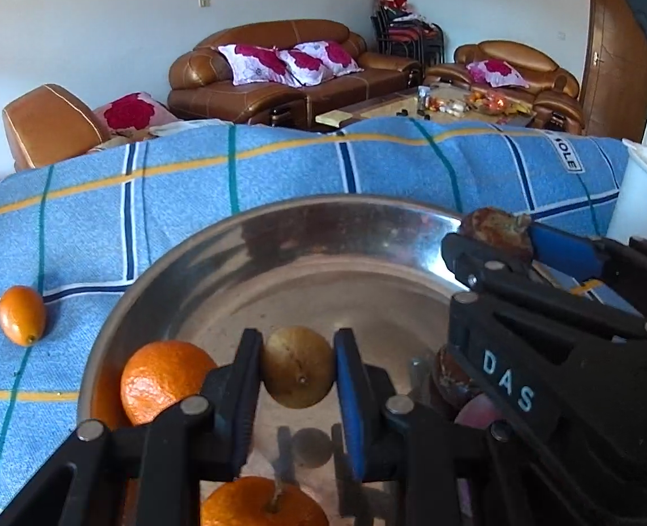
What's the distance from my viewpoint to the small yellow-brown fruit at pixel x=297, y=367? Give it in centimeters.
Looks like 10.1 cm.
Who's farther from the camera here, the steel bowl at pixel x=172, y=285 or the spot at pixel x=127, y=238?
Farther: the spot at pixel x=127, y=238
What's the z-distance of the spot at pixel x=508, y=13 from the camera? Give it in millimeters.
Roughly 2641 mm from the viewpoint.
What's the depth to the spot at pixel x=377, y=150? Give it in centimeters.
Close to 23.5 cm.
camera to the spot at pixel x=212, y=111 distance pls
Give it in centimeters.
The spot at pixel x=212, y=111 sits about 186.0 cm away.
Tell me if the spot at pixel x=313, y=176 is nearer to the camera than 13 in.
Yes.
